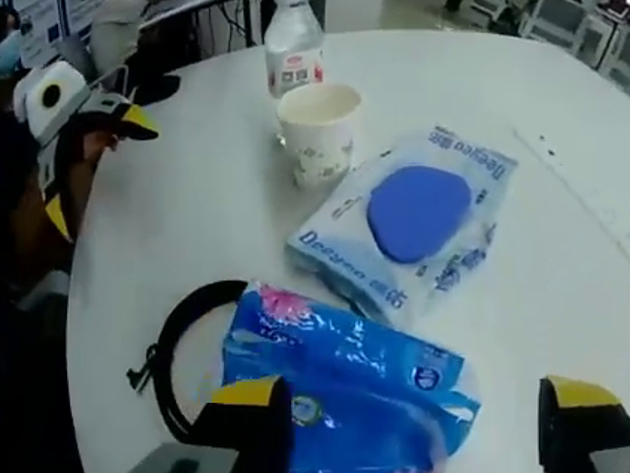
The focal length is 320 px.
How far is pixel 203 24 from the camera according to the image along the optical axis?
1.302 metres

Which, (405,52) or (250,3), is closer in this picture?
(405,52)

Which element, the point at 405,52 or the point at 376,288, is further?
the point at 405,52

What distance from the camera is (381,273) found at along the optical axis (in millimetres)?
224

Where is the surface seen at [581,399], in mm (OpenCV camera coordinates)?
(77, 52, 61)

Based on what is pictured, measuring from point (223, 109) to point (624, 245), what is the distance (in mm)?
540

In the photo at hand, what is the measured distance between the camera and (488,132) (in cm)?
34.1

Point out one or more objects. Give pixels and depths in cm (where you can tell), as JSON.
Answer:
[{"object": "blue flowered tissue pack", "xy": [350, 385], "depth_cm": 13.7}, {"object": "paper cup", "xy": [317, 132], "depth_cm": 23.1}, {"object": "coiled black cable", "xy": [178, 355]}, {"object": "water bottle", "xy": [293, 39]}, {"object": "thin white strip", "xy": [596, 199], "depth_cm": 25.9}, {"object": "blue lid", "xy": [409, 221], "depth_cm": 24.7}]

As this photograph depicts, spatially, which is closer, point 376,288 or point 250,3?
point 376,288

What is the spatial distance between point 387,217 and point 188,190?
0.696 ft

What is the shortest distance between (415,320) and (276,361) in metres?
0.112

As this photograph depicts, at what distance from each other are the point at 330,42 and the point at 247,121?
1.039 feet

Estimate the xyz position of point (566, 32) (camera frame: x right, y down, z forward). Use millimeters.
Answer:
(1939, -1817, 1613)

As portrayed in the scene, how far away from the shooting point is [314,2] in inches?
58.16

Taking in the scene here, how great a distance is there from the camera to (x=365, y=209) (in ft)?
0.853

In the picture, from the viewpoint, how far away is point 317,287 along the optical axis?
237mm

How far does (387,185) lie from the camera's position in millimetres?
267

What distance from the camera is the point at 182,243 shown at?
27.8 centimetres
